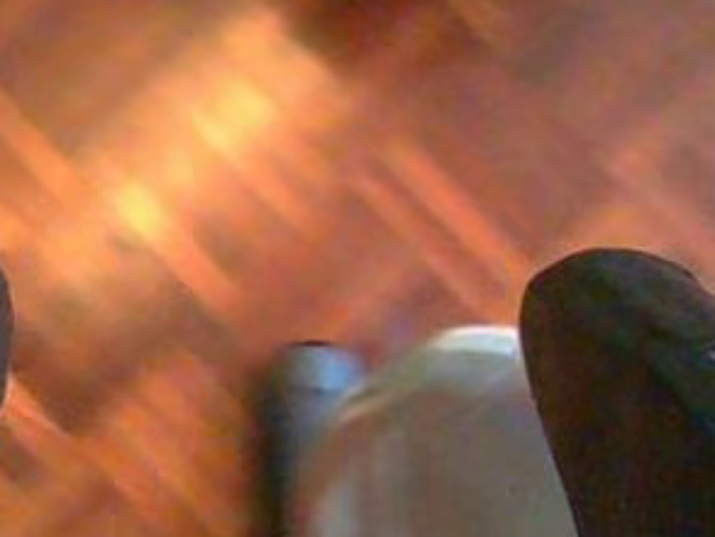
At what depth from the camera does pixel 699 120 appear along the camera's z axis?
0.669m

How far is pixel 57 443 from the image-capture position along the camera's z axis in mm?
648

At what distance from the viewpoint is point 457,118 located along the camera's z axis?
0.662 metres

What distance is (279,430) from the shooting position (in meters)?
0.632

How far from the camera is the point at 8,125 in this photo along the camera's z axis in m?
0.639

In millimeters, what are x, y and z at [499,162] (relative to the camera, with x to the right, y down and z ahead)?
(89, -70, 666)

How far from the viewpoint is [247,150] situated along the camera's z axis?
2.140ft

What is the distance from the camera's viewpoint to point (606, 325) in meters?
0.092

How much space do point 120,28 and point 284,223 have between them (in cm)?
17.0

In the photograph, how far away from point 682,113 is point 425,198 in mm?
171

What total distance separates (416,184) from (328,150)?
0.202 feet

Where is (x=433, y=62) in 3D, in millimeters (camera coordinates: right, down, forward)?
(47, -136, 660)

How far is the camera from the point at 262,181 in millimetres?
653

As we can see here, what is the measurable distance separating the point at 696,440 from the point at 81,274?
608mm

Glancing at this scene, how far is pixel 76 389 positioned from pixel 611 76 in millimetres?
405

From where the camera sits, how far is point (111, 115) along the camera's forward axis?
64.5 centimetres

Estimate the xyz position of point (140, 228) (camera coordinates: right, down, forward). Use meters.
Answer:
(-0.146, -0.027, 0.649)

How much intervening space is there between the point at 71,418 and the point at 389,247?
241 mm
